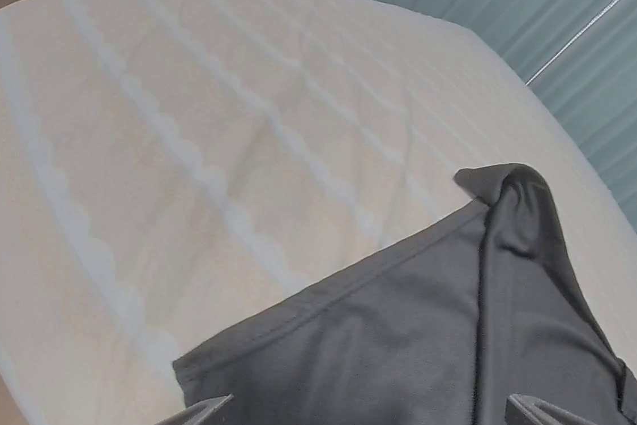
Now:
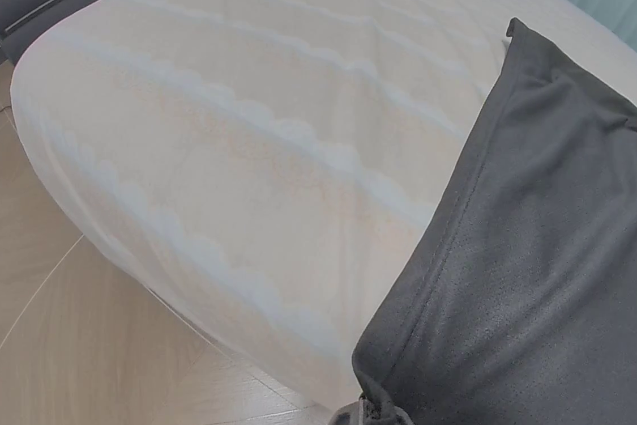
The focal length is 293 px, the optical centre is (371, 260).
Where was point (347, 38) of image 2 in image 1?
[227, 129]
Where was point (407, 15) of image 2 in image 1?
[328, 104]
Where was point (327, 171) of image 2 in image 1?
[111, 317]
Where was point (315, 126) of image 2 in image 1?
[122, 254]
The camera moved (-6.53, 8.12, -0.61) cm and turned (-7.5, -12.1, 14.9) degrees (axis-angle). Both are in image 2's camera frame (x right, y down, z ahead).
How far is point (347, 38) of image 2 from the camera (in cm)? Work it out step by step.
Match in image 1: (227, 129)
Lens distortion: too large to triangulate
Depth by eye ≈ 19.3 cm
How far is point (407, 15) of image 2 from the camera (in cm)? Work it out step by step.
Match in image 1: (328, 104)
Lens distortion: too large to triangulate
Depth by eye ≈ 24.1 cm
